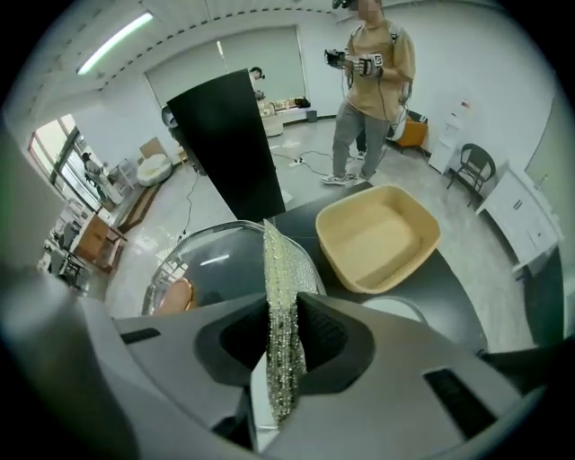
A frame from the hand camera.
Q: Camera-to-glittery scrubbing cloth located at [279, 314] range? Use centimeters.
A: It's 8.9cm away.
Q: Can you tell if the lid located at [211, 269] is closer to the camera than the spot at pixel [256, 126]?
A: yes
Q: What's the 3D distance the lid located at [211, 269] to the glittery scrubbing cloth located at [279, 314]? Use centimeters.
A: I'd say 15.5cm.
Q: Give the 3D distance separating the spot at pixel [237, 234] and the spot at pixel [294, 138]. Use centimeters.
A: Best guess: 275.0cm.
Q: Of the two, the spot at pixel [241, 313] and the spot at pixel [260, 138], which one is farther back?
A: I think the spot at pixel [260, 138].
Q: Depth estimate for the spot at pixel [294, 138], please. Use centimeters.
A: Its depth is about 235.9cm.
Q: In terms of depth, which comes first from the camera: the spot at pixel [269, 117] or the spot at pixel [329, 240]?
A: The spot at pixel [329, 240], it seems.
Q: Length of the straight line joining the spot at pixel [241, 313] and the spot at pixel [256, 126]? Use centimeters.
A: It comes to 71.7cm.
